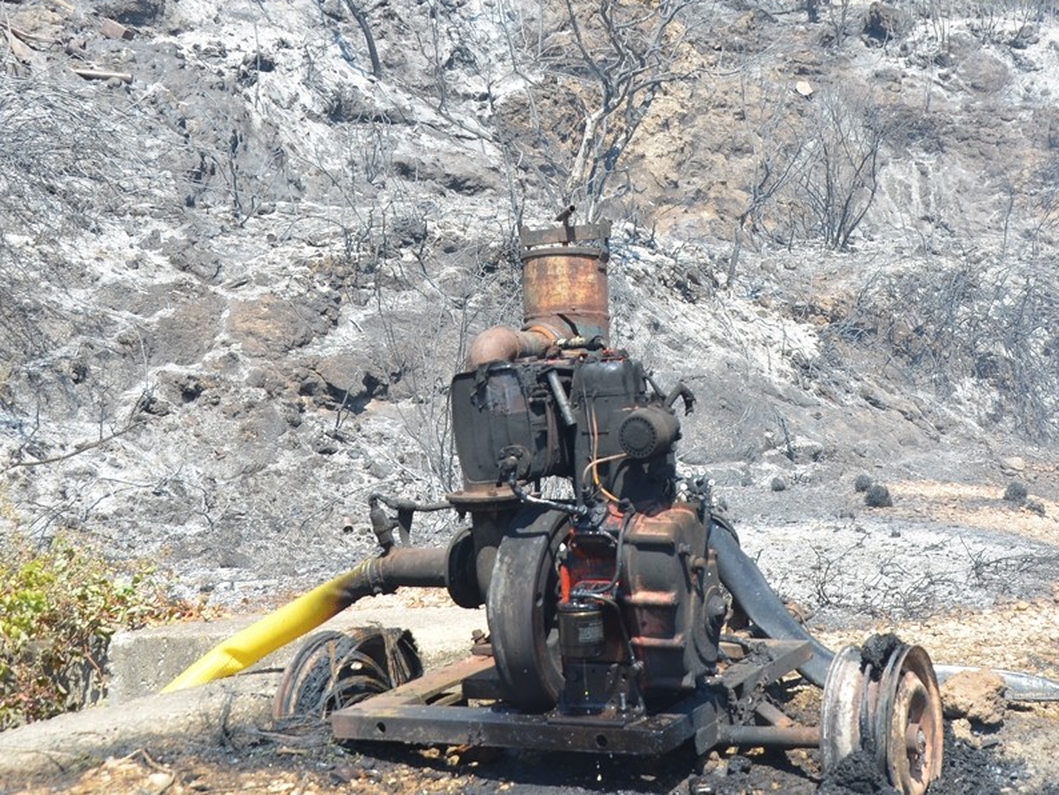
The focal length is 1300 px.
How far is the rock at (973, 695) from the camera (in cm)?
543.4
